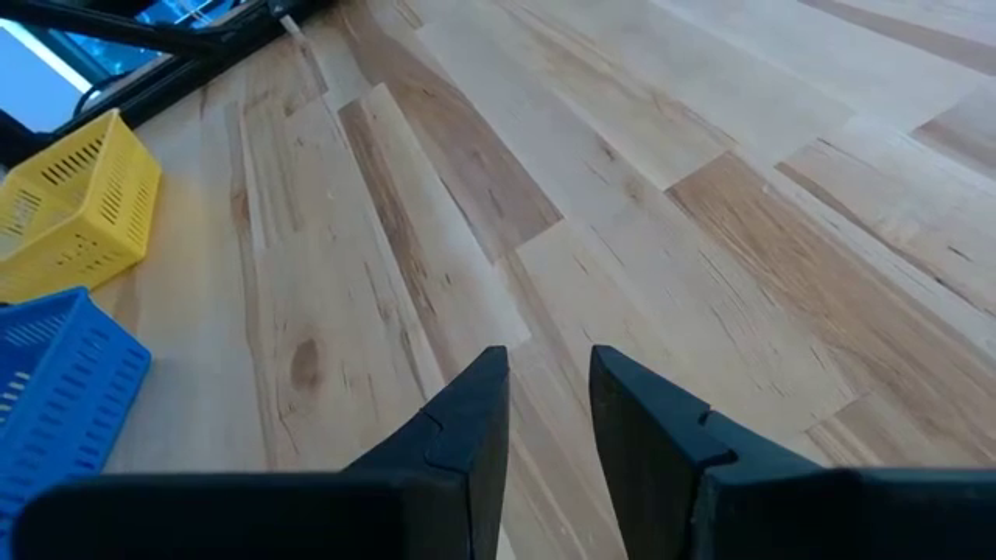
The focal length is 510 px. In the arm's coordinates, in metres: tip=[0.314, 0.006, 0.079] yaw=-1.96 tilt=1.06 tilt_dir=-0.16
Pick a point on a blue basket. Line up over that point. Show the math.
Blue basket: pixel (73, 363)
Where the gripper would land: (636, 482)
Gap right in the picture: about -0.270 m
Gap up in the picture: about 0.073 m
Picture right, in the arm's axes = (cos(yaw), sin(yaw)) = (cos(-1.96), sin(-1.96)) = (-0.379, -0.925)
Picture up, in the arm's axes = (-sin(yaw), cos(yaw)) = (0.925, -0.379)
Move = gap right * picture right + gap up * picture up = -0.270 * (-0.379, -0.925) + 0.073 * (0.925, -0.379) = (0.170, 0.222) m
Target = tip + move = (0.314, 0.006) + (0.170, 0.222) = (0.484, 0.228) m
Length of the move = sqrt(0.170^2 + 0.222^2) = 0.280 m
Already lined up (within 0.02 m)? 0.280 >= 0.02, so no
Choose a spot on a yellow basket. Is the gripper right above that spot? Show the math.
Yellow basket: pixel (59, 251)
Where the gripper would land: (636, 482)
Gap right in the picture: about -0.344 m
Gap up in the picture: about 0.167 m
Picture right, in the arm's axes = (cos(yaw), sin(yaw)) = (cos(-1.96), sin(-1.96)) = (-0.379, -0.925)
Picture up, in the arm's axes = (-sin(yaw), cos(yaw)) = (0.925, -0.379)
Move = gap right * picture right + gap up * picture up = -0.344 * (-0.379, -0.925) + 0.167 * (0.925, -0.379) = (0.285, 0.255) m
Target = tip + move = (0.314, 0.006) + (0.285, 0.255) = (0.599, 0.261) m
Length of the move = sqrt(0.285^2 + 0.255^2) = 0.382 m
Lined up (within 0.02 m)? 0.382 >= 0.02, so no
